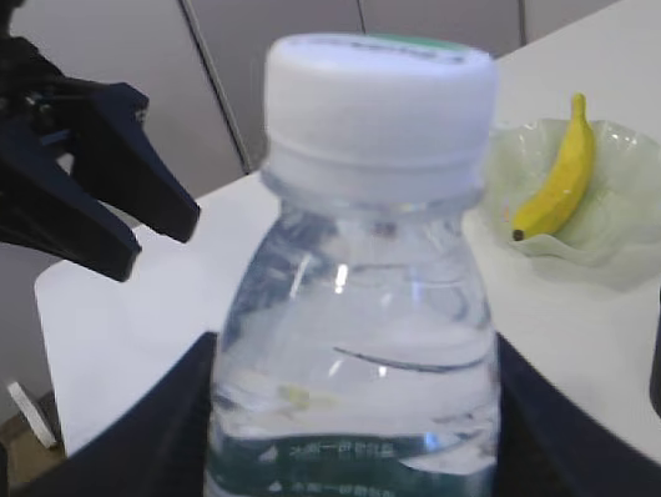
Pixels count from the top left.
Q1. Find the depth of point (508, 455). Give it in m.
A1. 0.091

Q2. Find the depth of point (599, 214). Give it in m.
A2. 0.646

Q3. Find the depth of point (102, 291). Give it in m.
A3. 0.738

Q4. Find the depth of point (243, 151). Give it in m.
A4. 1.415

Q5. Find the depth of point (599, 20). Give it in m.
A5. 0.992

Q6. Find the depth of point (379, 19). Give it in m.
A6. 1.451

